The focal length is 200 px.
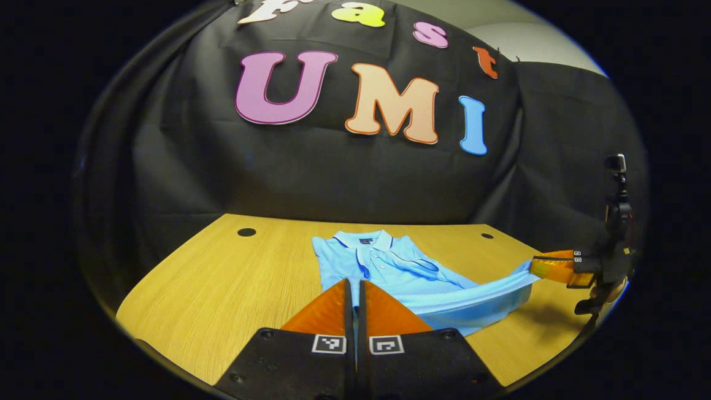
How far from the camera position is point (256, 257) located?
354mm

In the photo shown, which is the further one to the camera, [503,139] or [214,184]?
[503,139]

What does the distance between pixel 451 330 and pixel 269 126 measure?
60.8 cm

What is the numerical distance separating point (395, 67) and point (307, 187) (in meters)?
0.555

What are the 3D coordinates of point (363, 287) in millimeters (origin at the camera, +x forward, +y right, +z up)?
(127, 6, -71)

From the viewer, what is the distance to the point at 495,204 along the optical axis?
30.05 inches

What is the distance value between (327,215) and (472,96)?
2.595 ft

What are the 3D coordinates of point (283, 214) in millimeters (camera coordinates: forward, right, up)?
(588, -226, -51)

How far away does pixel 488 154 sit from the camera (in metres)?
0.677

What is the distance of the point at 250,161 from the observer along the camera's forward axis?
512 mm

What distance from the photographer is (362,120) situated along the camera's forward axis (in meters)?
0.546

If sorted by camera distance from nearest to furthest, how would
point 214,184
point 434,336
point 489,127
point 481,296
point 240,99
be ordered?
1. point 434,336
2. point 481,296
3. point 240,99
4. point 214,184
5. point 489,127

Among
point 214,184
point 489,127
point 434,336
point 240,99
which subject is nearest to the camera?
point 434,336

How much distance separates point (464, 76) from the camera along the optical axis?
568mm

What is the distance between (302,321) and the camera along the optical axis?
0.271ft

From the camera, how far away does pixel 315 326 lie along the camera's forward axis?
80 mm

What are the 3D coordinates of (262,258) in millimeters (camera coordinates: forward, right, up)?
(355, -192, -136)

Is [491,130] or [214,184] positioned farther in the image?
[491,130]

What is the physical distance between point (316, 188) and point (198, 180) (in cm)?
39.7

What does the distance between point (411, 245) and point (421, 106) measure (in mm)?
509

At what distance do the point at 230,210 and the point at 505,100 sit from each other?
131.4cm

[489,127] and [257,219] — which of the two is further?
[489,127]

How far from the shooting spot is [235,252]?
0.354 m
